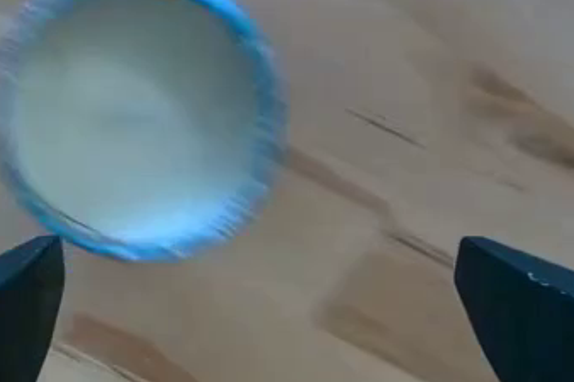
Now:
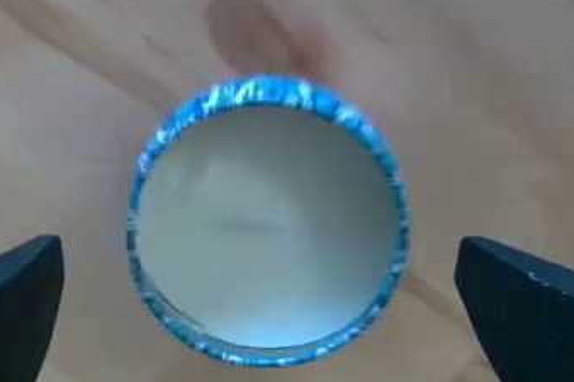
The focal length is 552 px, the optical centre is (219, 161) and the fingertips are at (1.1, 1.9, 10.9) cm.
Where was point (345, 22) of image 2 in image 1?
out of view
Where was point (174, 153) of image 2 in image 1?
[33, 53]
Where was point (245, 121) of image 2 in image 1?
[100, 9]
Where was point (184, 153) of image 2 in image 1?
[44, 52]
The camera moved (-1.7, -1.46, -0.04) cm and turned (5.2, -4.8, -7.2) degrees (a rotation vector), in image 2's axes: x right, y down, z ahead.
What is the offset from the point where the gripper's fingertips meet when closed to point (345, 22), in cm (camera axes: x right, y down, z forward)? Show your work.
In image 1: out of view, so can't triangulate
Estimated depth ≈ 14.0 cm
Right of the camera = (x - centre x) × depth / focal length = (345 - 219) × 14.0 / 552 = 3.2 cm
Down from the camera = (y - centre y) × depth / focal length = (22 - 161) × 14.0 / 552 = -3.5 cm
From the fingertips = (right, down, depth) - fingertips = (3.2, -3.5, 14.0) - (1.1, 1.9, 10.9) = (2.1, -5.4, 3.1) cm
Would closing now pinch that exact spot? no
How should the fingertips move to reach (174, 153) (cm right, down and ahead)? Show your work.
In image 1: (33, 53)
Lens distortion: small
Without the rotation = (33, 53) rotated by (-5.2, 4.8, 7.2) degrees = (97, 87)
Disparity in x = 97 - 174 = -77 px
Pixels from centre = 97 - 219 = -122 px
Depth = (focal length × move right - pixels from centre × move ahead) / disparity = (552 × (-1.7) - (-122) × (-0.04)) / (-77) = (-938.4 - 4.88) / (-77) = -943.28 / (-77) = 12.3 cm
Right of the camera = (x - centre x) × depth / focal length = (174 - 219) × 12.3 / 552 = -1.0 cm
Down from the camera = (y - centre y) × depth / focal length = (153 - 161) × 12.3 / 552 = -0.2 cm
From the fingertips = (right, down, depth) - fingertips = (-1.0, -0.2, 12.3) - (1.1, 1.9, 10.9) = (-2.1, -2.1, 1.4) cm
Would closing now pinch that exact spot? no
